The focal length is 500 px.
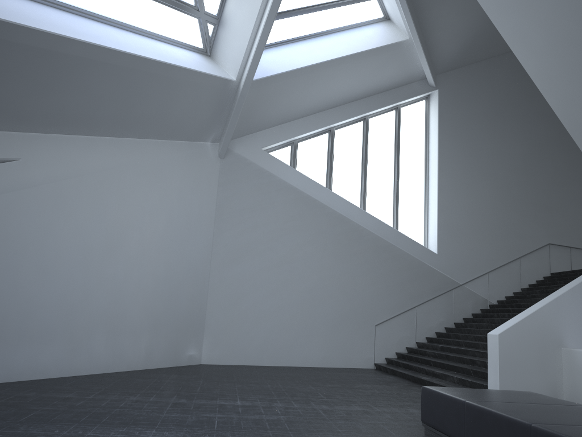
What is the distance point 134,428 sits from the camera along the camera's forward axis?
557 centimetres

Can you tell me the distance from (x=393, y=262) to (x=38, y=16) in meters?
11.7

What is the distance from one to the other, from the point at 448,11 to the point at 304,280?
9177 mm

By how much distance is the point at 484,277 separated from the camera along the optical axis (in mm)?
17329

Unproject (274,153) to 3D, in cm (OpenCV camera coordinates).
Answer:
(-50, -199, 1554)

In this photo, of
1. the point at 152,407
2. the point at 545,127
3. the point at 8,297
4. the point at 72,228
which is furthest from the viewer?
the point at 545,127

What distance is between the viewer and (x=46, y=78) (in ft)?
27.2

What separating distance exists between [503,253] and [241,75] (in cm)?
1133

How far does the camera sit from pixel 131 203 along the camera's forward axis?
10.8 m

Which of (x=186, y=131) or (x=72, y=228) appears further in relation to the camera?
(x=186, y=131)

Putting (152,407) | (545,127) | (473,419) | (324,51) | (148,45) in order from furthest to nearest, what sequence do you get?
(545,127), (324,51), (148,45), (152,407), (473,419)

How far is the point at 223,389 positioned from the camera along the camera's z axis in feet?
29.2

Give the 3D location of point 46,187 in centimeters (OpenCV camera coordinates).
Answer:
(-432, -55, 891)

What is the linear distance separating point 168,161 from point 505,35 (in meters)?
7.84

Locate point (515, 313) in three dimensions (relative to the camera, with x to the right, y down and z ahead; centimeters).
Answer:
(638, 269, 1430)

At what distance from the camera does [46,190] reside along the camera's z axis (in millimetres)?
8900

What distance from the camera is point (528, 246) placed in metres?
18.4

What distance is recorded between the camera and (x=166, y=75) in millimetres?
10443

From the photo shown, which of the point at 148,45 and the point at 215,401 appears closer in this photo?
the point at 215,401

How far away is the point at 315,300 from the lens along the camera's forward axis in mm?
14648

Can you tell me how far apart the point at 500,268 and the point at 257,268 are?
29.6ft

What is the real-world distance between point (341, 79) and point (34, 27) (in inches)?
364

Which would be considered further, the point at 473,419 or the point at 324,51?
the point at 324,51
